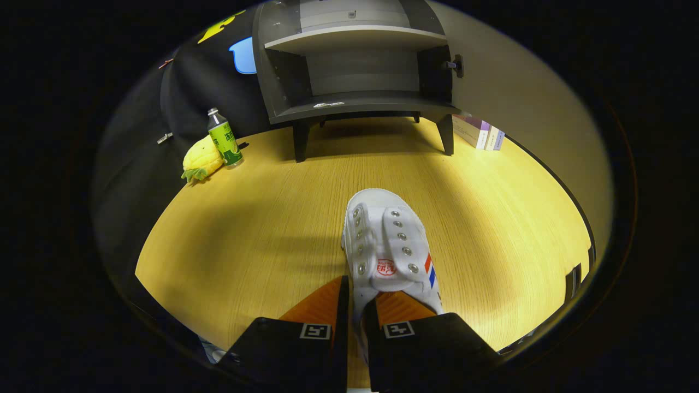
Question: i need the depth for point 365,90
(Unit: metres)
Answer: 0.428 m

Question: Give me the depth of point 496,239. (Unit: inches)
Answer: 7.2 in

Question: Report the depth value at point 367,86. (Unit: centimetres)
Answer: 43.7 cm

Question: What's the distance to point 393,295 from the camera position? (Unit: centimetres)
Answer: 10.2 cm

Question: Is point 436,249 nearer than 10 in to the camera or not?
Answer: yes

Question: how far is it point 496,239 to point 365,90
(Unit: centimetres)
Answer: 52.7 cm

